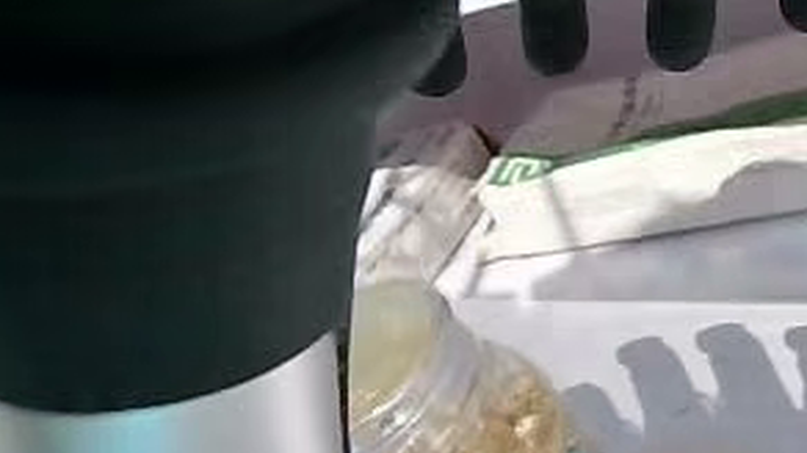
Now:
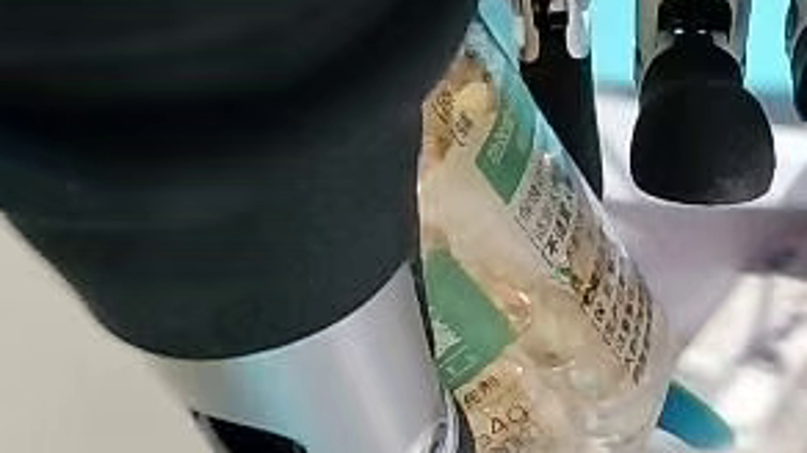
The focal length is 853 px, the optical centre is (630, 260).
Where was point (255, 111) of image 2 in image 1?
on the gripper
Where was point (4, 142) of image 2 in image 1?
on the gripper
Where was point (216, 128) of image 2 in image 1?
on the gripper
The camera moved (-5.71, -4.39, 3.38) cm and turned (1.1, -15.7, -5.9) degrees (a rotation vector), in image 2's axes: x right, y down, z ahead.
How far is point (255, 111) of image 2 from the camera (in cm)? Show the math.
Match in image 1: it moves with the camera, so can't triangulate
Estimated depth: about 4.5 cm
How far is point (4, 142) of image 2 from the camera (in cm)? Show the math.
Match in image 1: it moves with the camera, so can't triangulate
Estimated depth: about 4.2 cm
